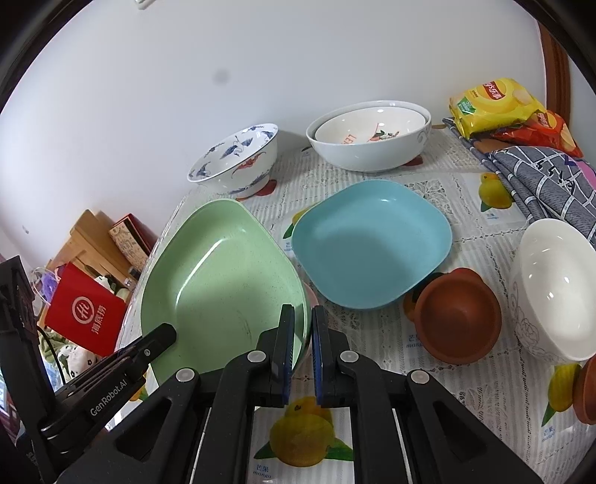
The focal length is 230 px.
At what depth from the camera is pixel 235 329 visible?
146 millimetres

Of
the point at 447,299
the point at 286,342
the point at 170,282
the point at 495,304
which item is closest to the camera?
the point at 286,342

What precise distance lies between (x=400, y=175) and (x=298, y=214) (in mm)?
149

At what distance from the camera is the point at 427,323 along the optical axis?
14.4 centimetres

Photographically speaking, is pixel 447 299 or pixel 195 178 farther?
pixel 195 178

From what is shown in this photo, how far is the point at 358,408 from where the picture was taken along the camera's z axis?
0.05 metres

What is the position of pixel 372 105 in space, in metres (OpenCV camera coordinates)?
(0.127, -0.271, 0.343)

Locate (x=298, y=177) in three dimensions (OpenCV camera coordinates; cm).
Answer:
(-0.8, -12.6, 36.3)

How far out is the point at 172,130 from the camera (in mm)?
407

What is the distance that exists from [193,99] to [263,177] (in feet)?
0.83

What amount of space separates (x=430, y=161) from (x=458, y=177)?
59 mm

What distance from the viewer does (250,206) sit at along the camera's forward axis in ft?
1.17

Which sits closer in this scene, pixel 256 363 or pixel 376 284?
pixel 256 363

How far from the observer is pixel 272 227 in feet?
0.98

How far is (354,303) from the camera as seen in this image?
191mm

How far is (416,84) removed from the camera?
0.30m

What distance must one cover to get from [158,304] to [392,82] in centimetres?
48.5
